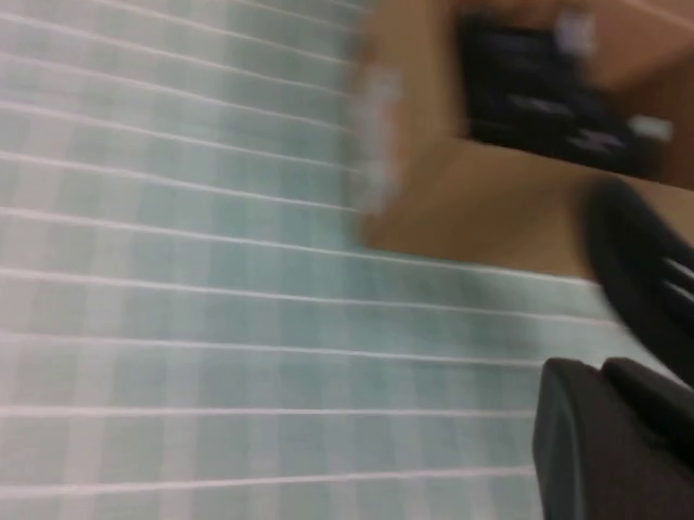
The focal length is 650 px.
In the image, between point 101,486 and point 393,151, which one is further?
point 393,151

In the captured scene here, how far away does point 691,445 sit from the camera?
0.266ft

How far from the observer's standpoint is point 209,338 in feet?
1.282

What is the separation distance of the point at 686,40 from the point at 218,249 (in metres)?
0.476

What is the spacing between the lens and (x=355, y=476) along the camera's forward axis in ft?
1.252

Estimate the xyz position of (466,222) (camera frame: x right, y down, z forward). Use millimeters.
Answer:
(86, -33, 457)

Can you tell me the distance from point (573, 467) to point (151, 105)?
0.436m

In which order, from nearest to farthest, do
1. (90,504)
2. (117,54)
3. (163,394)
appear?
(90,504), (163,394), (117,54)

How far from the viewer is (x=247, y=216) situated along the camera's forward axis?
44.5 cm

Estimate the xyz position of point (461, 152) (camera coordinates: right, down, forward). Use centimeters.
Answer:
(7.0, -6.9, 38.8)

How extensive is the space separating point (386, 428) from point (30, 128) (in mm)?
290

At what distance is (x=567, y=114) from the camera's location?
0.526 meters

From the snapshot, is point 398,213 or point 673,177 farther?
point 673,177

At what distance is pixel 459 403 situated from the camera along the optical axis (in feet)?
1.443

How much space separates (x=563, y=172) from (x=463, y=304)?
0.121 m

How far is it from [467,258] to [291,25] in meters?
0.250

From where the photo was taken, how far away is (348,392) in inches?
16.15

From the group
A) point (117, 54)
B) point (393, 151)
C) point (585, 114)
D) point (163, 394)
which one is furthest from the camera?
point (585, 114)

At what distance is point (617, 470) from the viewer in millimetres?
73

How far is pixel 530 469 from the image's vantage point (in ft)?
1.433

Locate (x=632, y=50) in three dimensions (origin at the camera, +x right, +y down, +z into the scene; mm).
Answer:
(270, -205, 617)

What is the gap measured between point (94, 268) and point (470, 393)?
0.835ft

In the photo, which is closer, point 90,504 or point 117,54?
point 90,504
